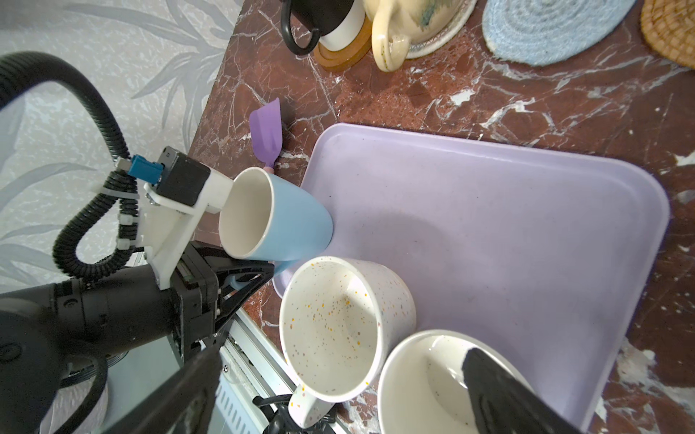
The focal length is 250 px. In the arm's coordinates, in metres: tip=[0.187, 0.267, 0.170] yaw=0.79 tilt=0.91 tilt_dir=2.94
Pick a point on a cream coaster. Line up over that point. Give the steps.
Cream coaster: pixel (442, 37)
Going straight down, the gripper lands at: (436, 315)
Gap right in the picture ≈ 0.035 m
Gap up in the picture ≈ 0.266 m
Picture right, in the arm's axes = (cos(yaw), sin(yaw)) = (cos(0.79), sin(0.79)) = (0.704, 0.710)
Picture up, in the arm's axes = (-sin(yaw), cos(yaw)) = (-0.710, 0.704)
Move = gap right × picture right + gap up × picture up = 0.035 × (0.704, 0.710) + 0.266 × (-0.710, 0.704) = (-0.164, 0.212) m
New position = tip + move = (0.187, 0.267) + (-0.164, 0.212) = (0.023, 0.479) m
Distance to move = √((-0.164)² + 0.212²) = 0.268 m
Lined up to begin with (within 0.02 m)? 0.268 ≥ 0.02, so no
